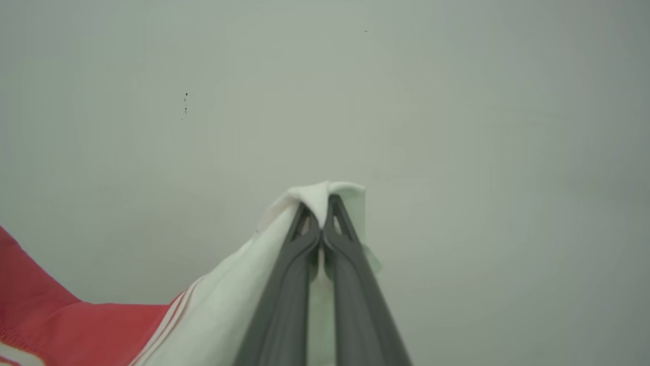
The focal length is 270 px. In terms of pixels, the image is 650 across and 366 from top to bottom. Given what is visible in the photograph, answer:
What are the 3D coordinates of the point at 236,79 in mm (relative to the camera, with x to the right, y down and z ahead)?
(-151, -176, 456)

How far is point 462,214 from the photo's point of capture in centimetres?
40.6

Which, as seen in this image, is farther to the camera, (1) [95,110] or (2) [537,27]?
(1) [95,110]

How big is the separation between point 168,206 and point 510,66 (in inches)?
23.91

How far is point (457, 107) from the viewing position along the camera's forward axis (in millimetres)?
397

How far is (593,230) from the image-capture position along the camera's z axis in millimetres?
375

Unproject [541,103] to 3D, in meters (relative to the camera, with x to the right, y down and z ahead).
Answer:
(0.304, -0.112, 0.379)

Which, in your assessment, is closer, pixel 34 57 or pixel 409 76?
pixel 409 76

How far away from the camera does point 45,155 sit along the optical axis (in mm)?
552

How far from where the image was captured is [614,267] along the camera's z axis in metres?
0.372

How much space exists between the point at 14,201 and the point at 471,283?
968 mm

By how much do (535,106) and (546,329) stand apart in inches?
12.87

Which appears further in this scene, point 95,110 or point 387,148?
point 95,110

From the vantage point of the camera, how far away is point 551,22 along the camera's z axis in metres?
0.368

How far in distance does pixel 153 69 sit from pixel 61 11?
0.858 ft

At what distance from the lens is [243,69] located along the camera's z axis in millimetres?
452

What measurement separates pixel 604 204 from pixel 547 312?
0.568ft

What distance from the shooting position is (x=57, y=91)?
20.91 inches

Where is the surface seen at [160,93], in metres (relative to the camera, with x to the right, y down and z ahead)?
(-0.303, -0.164, 0.486)

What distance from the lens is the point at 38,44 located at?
52.6 centimetres

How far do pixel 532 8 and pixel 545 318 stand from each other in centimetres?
44.6
